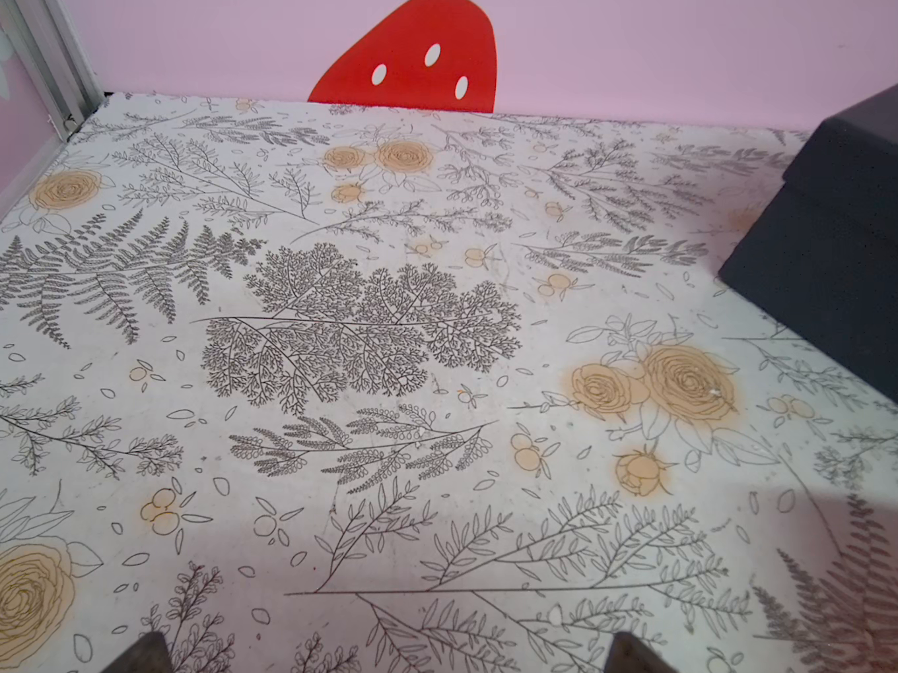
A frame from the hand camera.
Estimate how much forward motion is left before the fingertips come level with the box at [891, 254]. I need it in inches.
4.9 inches
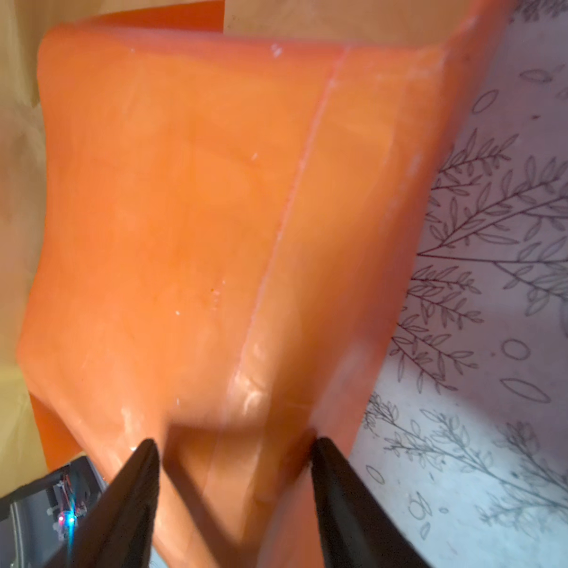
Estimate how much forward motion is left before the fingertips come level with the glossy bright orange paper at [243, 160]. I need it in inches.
0.4 inches
